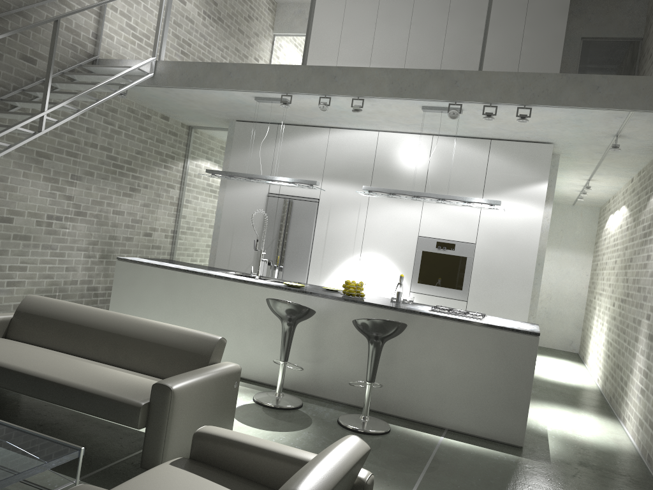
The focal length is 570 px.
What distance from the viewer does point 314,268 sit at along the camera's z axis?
24.5ft

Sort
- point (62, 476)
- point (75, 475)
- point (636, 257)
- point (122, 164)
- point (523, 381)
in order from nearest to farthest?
point (62, 476) < point (75, 475) < point (523, 381) < point (636, 257) < point (122, 164)

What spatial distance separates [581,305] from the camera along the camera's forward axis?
11.5 metres

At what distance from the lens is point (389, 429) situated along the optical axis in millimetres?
4672

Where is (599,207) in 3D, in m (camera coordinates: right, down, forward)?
(5.50, -0.77, 11.41)

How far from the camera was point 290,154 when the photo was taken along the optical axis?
301 inches

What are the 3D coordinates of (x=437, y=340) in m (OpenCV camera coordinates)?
(0.98, 0.84, 5.00)

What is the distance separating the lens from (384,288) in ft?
23.4

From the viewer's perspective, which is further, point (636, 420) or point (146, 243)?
point (146, 243)

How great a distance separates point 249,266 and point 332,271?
121 cm

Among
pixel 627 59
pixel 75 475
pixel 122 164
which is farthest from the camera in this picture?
pixel 627 59

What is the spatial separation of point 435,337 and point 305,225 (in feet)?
9.76

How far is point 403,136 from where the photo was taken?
7138mm

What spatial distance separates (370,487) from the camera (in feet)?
7.62

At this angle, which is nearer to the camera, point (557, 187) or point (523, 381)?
point (523, 381)

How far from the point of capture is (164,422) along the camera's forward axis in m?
3.19

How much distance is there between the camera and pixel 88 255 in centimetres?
732

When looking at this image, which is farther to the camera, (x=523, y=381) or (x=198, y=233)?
(x=198, y=233)

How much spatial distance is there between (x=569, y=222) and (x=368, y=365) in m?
8.55

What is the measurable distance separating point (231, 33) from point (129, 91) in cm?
322

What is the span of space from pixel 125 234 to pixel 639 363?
257 inches

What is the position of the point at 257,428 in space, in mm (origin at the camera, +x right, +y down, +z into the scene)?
(-519, 1387, 4278)

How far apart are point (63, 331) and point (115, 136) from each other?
396 cm
